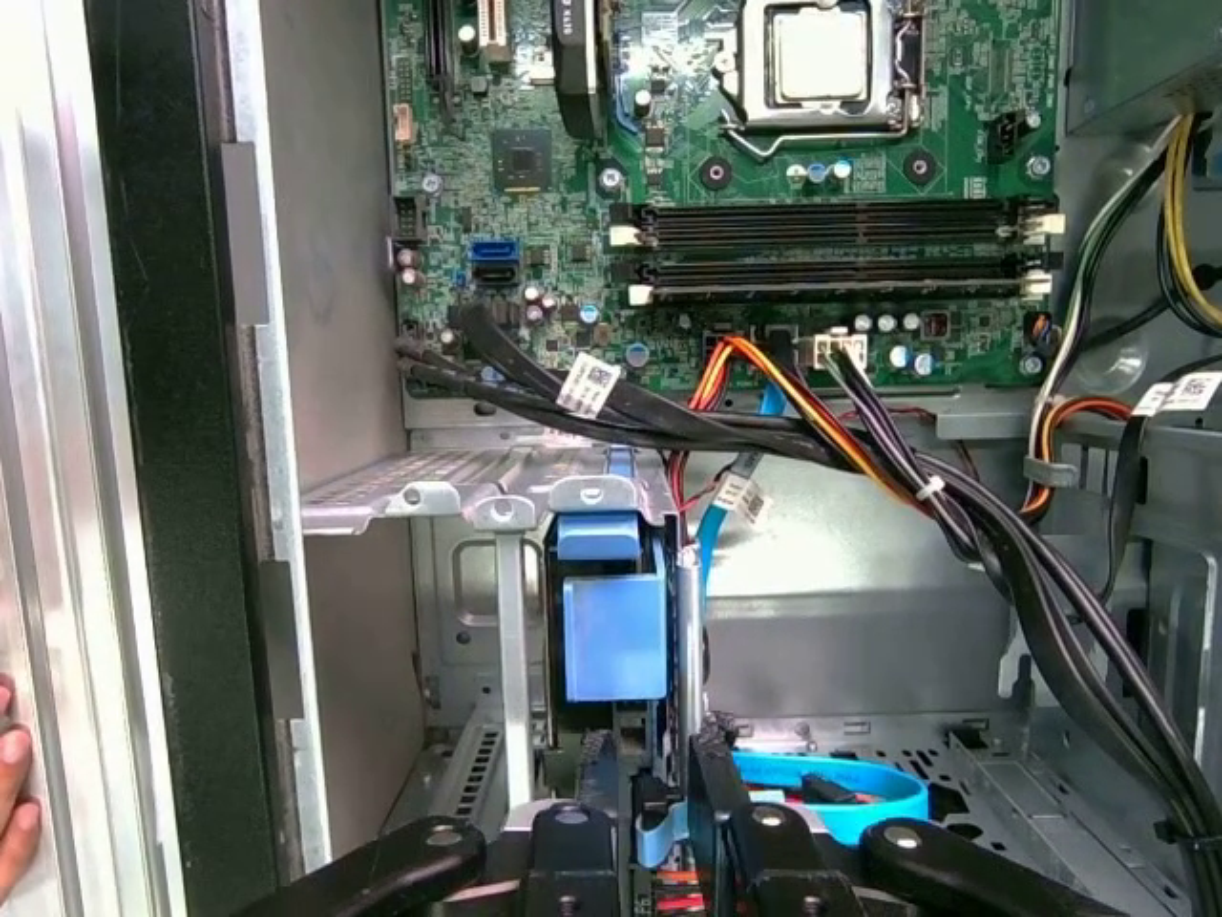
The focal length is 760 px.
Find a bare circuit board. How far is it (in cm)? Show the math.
Pixel: (604, 214)
Endpoints: (394, 195), (1051, 195)
Size in the image = 1051 − 394 = 657 px
True size ≈ 24.1 cm
Distance from the camera = focal length × true size ÷ size in the image = 760 × 24.1 ÷ 657 = 27.9 cm
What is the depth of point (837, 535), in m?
0.31
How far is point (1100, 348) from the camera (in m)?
0.29
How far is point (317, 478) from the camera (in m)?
0.21
